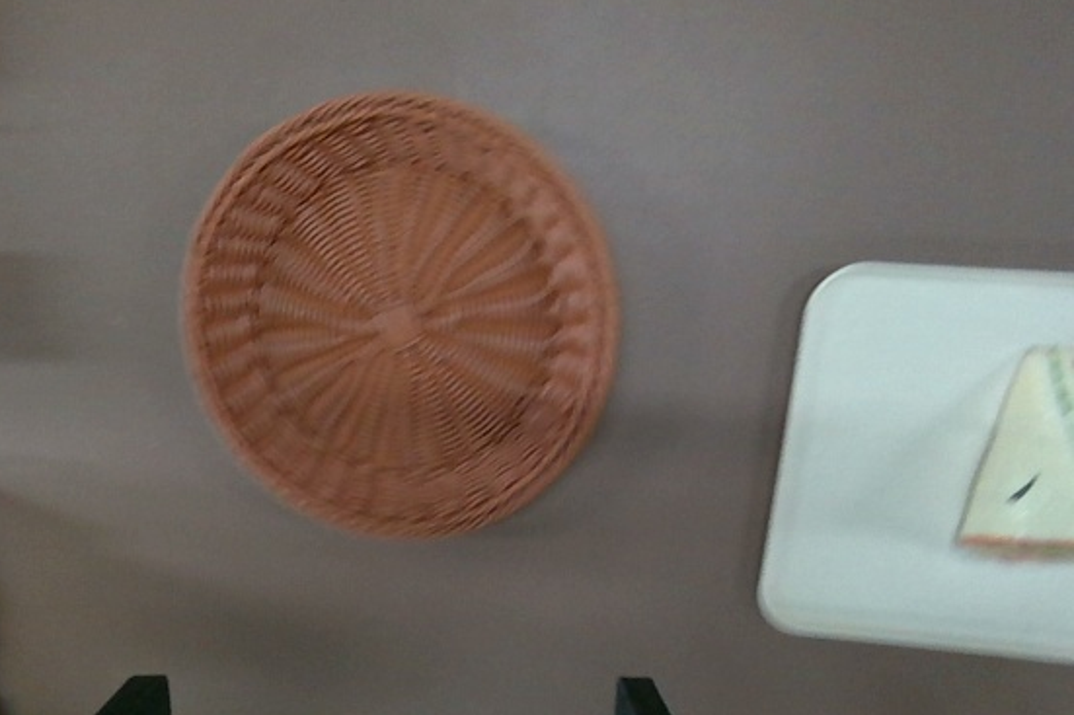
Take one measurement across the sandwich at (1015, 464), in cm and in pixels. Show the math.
Actual size ≈ 12.4 cm
Opposite edges: (1015, 373), (1015, 548)
Size in the image = 548 - 373 = 175 px
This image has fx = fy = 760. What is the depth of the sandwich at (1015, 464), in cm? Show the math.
Depth = focal length · actual size / size in the image = 760 · 12.4 / 175 = 53.9 cm
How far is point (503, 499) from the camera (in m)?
0.524
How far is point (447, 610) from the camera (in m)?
0.603
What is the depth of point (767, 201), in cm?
49.3
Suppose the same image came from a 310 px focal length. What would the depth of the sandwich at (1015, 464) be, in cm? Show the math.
Depth = focal length · actual size / size in the image = 310 · 12.4 / 175 = 22.0 cm
